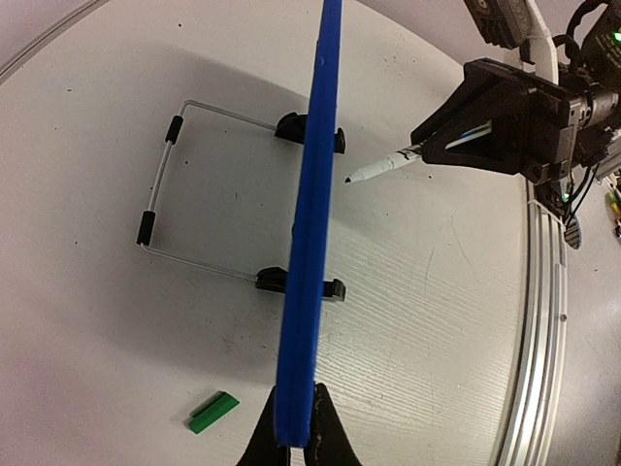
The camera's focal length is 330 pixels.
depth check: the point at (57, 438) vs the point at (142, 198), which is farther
the point at (142, 198)
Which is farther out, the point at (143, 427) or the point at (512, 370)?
the point at (512, 370)
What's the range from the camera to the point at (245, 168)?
30.5 centimetres
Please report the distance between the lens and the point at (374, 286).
29.9 centimetres
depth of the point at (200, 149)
29.8 centimetres
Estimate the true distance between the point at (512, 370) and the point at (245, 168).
37.9 centimetres
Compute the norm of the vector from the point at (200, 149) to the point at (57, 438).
28.4 centimetres
